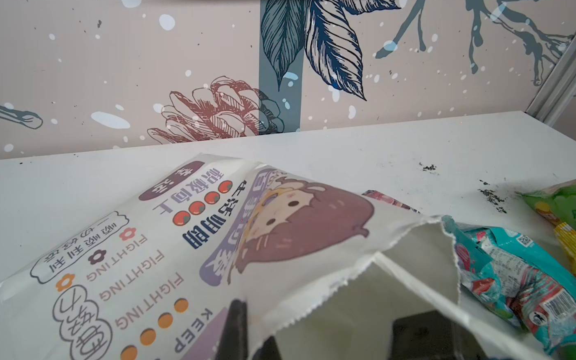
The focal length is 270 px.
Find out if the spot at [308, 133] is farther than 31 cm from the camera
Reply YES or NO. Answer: YES
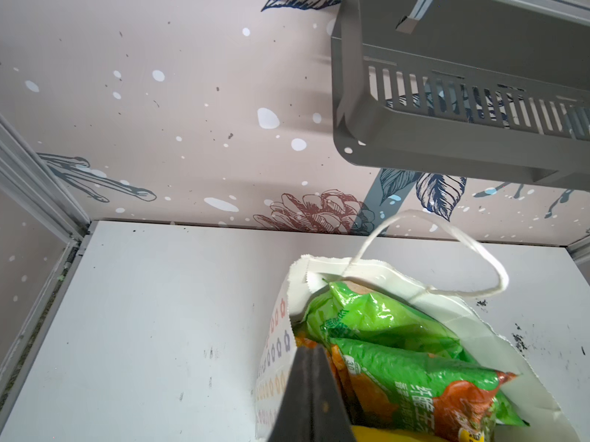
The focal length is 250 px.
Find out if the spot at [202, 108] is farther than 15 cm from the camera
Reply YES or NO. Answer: YES
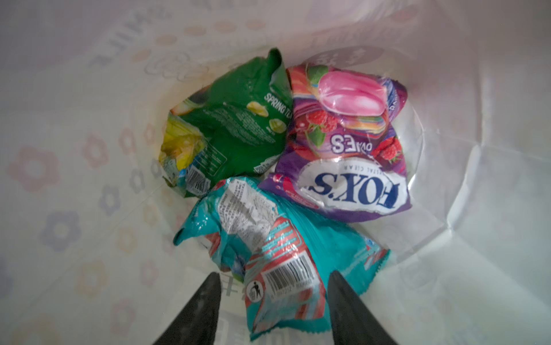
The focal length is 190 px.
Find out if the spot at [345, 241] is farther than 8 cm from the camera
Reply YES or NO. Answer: YES
